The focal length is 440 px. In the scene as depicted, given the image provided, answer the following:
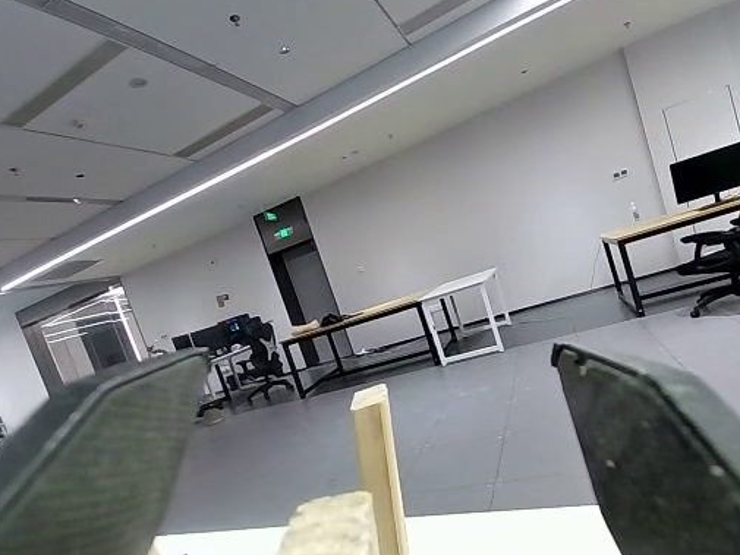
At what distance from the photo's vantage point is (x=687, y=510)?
54 mm

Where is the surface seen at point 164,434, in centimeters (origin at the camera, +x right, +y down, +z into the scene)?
(-3.6, 2.8, 7.9)

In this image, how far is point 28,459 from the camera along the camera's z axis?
0.188 feet

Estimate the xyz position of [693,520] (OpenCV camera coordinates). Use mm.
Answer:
(42, 32, 54)

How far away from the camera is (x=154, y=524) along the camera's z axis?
7.6cm

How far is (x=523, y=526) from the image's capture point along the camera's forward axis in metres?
0.404

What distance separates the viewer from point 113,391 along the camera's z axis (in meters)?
0.071

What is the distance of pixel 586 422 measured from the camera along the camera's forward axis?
0.269ft

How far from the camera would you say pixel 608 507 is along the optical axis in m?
0.075

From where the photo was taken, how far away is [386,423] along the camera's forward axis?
0.707 feet

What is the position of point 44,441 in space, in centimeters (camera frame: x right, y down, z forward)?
(-4.3, 2.2, 6.0)

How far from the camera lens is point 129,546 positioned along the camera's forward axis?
69 mm
